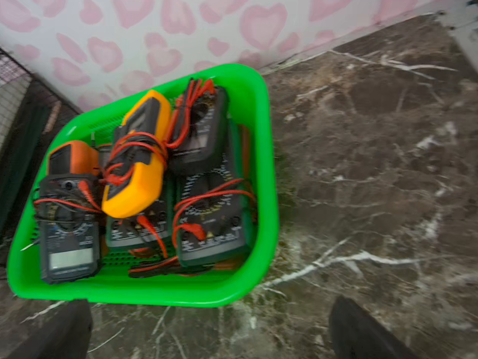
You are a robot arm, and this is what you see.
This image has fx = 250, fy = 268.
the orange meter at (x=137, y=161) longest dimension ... 146mm
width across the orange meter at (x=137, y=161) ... 60mm
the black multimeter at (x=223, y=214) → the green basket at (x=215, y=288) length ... 66mm
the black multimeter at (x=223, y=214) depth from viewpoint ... 257mm
